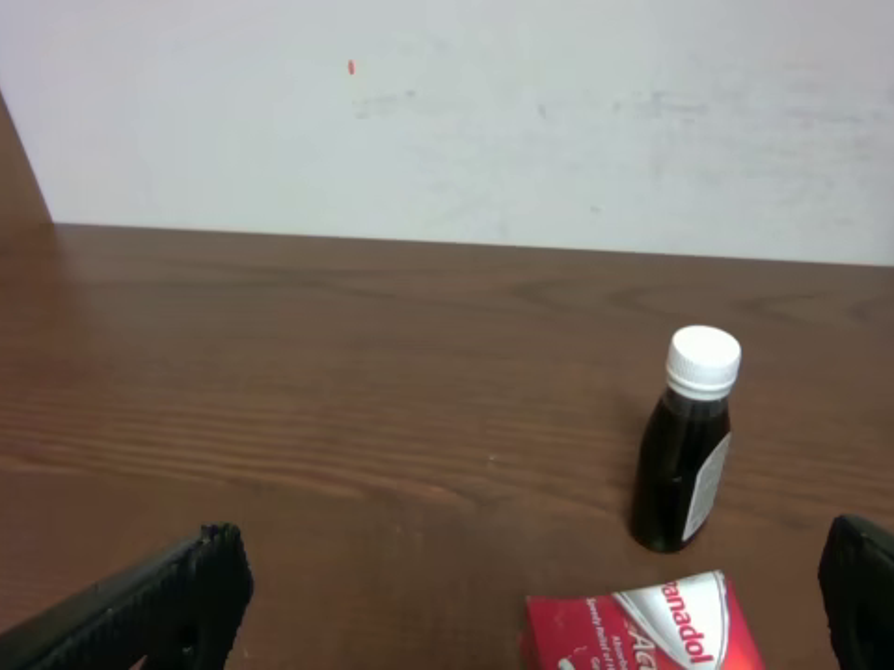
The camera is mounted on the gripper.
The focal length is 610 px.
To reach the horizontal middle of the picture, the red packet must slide left.
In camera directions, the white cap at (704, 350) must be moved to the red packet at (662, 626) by 1.0 inches left, 4.1 inches down and 1.1 inches back.
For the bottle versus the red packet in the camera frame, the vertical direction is up.
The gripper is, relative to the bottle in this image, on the left.
